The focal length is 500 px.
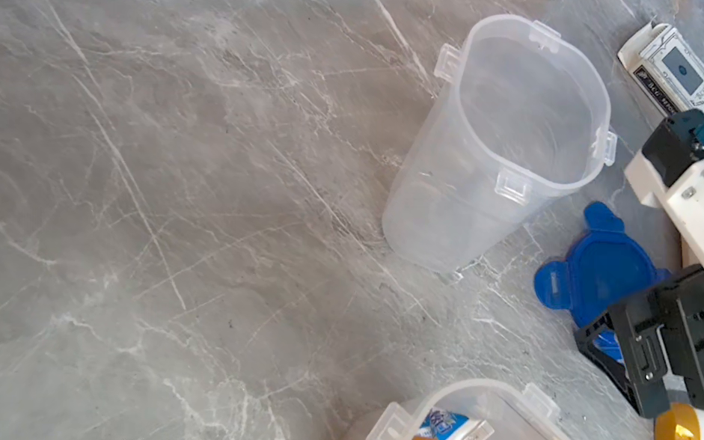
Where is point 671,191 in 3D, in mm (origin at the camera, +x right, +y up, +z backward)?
(181, 16, -260)

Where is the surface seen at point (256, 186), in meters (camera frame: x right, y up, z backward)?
(-0.055, 0.018, -0.324)

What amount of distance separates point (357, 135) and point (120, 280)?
16.4cm

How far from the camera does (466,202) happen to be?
0.230 metres

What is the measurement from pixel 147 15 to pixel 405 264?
21.6 centimetres

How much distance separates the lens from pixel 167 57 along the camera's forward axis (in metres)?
0.342

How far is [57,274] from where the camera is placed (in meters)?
0.286

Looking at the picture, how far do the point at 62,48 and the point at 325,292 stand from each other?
199 mm

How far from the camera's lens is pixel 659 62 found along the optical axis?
0.421 metres

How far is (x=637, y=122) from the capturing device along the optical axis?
16.39 inches

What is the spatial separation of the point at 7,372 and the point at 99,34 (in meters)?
0.186

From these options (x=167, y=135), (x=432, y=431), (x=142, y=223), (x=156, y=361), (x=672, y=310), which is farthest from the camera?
(x=167, y=135)

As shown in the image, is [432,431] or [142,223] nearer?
[432,431]

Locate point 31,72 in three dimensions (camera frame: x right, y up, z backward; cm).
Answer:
(-17.3, 7.4, -32.2)

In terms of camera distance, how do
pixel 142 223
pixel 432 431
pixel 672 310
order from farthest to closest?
pixel 142 223 > pixel 672 310 > pixel 432 431

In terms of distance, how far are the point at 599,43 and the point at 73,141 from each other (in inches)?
16.17

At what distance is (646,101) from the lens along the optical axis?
42.8 centimetres

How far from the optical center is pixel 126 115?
12.76 inches

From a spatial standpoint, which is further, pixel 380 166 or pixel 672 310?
pixel 380 166

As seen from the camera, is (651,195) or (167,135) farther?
(167,135)

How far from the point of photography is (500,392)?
0.545 ft

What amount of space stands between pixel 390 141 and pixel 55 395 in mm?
233

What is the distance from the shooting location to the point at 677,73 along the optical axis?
42.1 centimetres
